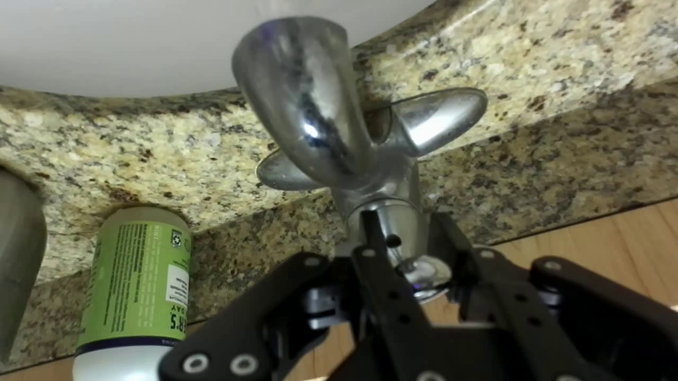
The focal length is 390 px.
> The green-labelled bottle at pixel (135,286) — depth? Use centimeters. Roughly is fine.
27
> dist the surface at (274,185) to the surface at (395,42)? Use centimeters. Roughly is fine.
14
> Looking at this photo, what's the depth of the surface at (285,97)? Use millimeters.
137
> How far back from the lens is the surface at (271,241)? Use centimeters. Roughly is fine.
32
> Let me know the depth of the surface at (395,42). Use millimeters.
209
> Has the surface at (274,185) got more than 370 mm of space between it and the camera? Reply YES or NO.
NO.
